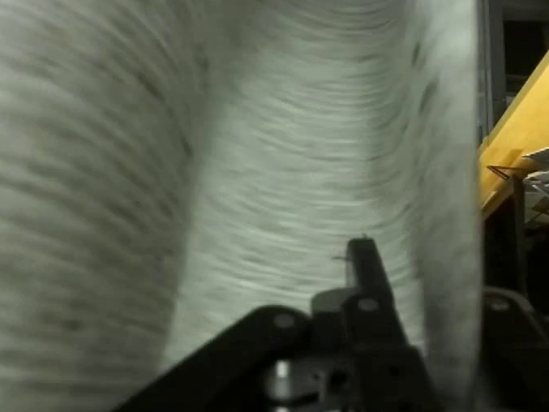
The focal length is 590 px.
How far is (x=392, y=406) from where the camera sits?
0.292 ft

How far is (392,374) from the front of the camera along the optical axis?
9.6cm

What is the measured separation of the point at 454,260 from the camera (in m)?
0.15

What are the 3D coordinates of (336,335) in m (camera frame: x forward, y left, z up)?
(0.125, -0.013, -0.027)

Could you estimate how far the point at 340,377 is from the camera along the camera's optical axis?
0.12 m

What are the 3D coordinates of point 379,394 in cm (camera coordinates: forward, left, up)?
(9.2, -1.6, -2.9)

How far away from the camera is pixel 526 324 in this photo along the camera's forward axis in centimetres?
12.0

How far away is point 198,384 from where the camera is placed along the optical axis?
101mm

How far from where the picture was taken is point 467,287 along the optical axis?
13.6 centimetres

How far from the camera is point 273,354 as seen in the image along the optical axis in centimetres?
11.1

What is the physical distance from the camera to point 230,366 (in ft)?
0.35
